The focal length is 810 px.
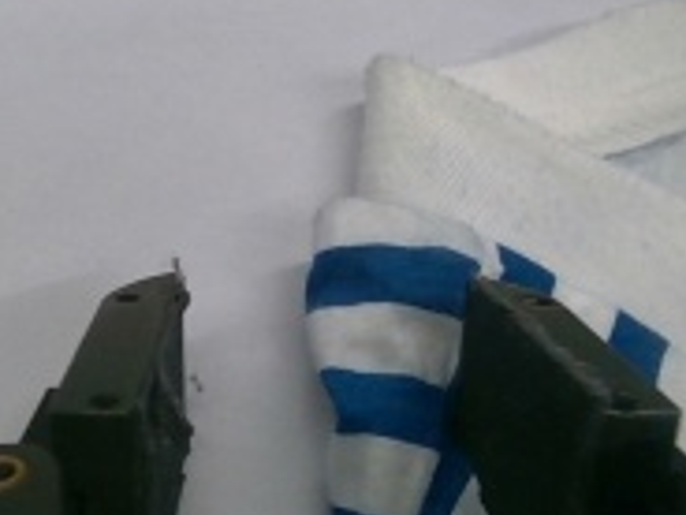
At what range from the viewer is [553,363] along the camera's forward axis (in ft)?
0.254

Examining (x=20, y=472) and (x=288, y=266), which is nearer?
(x=20, y=472)

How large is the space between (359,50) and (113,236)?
66 mm

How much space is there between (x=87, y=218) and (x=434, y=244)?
0.052 metres

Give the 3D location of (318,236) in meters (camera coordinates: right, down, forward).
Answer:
(-0.004, -0.003, 0.115)

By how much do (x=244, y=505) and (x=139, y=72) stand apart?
0.077m

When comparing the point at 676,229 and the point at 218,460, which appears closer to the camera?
the point at 218,460

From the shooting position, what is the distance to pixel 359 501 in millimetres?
96

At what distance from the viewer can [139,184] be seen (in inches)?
5.02

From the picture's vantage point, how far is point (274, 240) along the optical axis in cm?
13.0

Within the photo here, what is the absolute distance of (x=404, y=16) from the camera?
0.562 feet

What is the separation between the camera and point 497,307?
8.9 centimetres

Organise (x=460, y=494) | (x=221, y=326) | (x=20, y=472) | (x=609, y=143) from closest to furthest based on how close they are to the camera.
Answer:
(x=20, y=472), (x=460, y=494), (x=221, y=326), (x=609, y=143)

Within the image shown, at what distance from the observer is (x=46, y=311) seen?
110 millimetres

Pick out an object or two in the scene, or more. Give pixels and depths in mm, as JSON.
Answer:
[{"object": "sleeve", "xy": [385, 348], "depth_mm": 104}]

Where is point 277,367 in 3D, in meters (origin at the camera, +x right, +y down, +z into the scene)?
(-0.010, 0.016, 0.118)

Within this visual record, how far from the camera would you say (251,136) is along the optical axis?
14.1cm

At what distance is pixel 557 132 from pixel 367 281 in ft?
0.190
